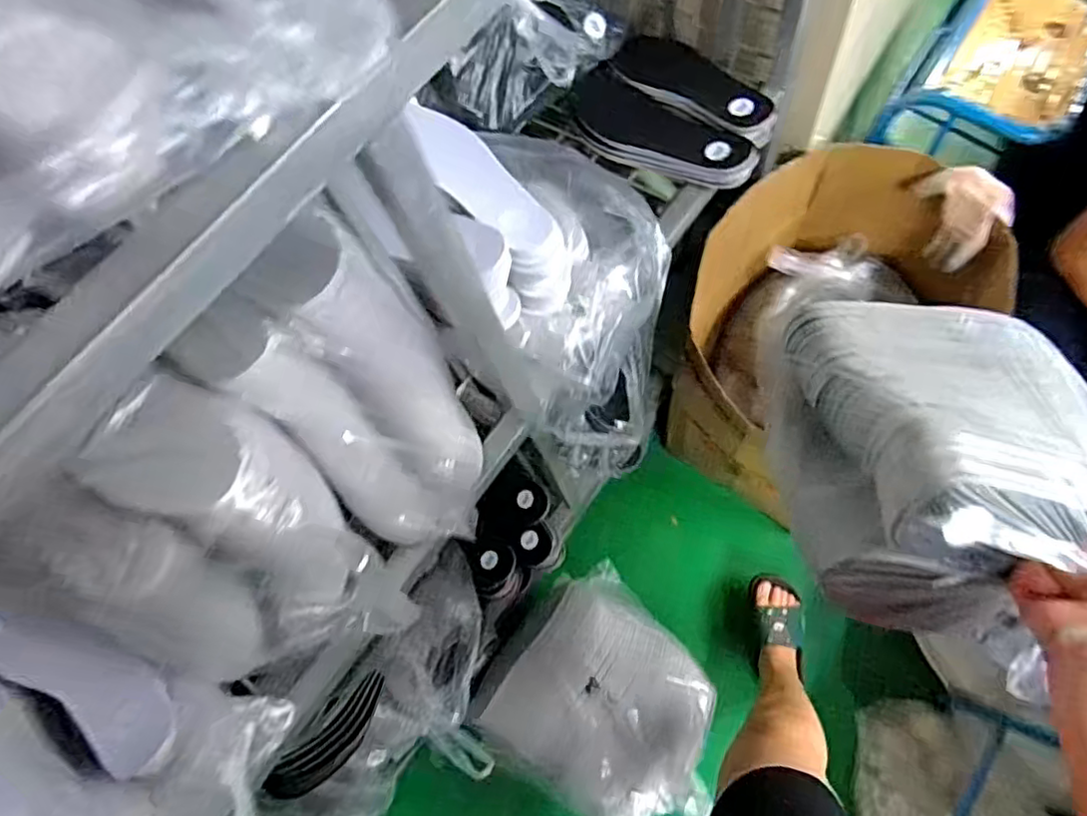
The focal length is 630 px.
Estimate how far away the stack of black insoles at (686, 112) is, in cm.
75.5
